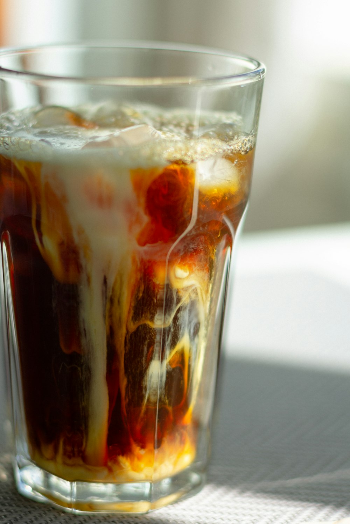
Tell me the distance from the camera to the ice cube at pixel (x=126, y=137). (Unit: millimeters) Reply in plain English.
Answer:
Relative to the camera, the ice cube at pixel (x=126, y=137) sits at a depth of 280 millimeters.
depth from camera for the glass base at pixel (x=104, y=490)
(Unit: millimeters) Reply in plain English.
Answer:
The camera is separated from the glass base at pixel (x=104, y=490) by 307 millimeters.
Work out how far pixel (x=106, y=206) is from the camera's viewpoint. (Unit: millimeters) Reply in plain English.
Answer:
Pixel (x=106, y=206) lies at roughly 280 millimeters from the camera.
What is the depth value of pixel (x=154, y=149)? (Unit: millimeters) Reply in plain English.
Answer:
The distance between the lens and pixel (x=154, y=149) is 281 millimeters.
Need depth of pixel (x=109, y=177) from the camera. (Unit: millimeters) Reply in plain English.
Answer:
Pixel (x=109, y=177) has a depth from the camera of 277 millimeters.
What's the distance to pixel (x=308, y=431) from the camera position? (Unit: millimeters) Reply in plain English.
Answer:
From where the picture was taken, pixel (x=308, y=431) is about 363 millimeters away.
